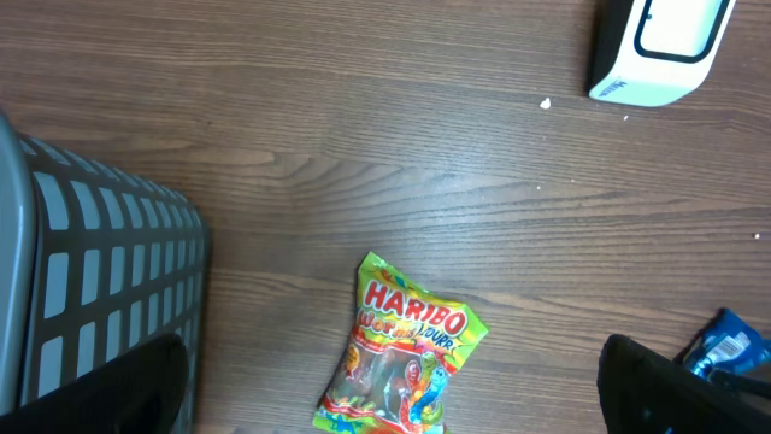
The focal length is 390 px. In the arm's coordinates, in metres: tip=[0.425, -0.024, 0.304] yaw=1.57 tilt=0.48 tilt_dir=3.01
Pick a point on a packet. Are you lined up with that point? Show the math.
Packet: at (418, 332)
Going straight down, the gripper lands at: (366, 256)
Gap right in the image ≈ 0.050 m
Gap up in the image ≈ -0.070 m
Image right, in the arm's axes = (cos(yaw), sin(yaw)) = (cos(1.57), sin(1.57)) = (0.001, 1.000)
Image up, in the arm's axes = (-sin(yaw), cos(yaw)) = (-1.000, 0.001)
Move = gap right * image right + gap up * image up = 0.050 * (0.001, 1.000) + (-0.070) * (-1.000, 0.001) = (0.070, 0.050) m
Target = tip + move = (0.425, -0.024) + (0.070, 0.050) = (0.495, 0.026) m
Length of the move = sqrt(0.070^2 + 0.050^2) = 0.086 m
Lined up (within 0.02 m)? 0.086 >= 0.02, so no
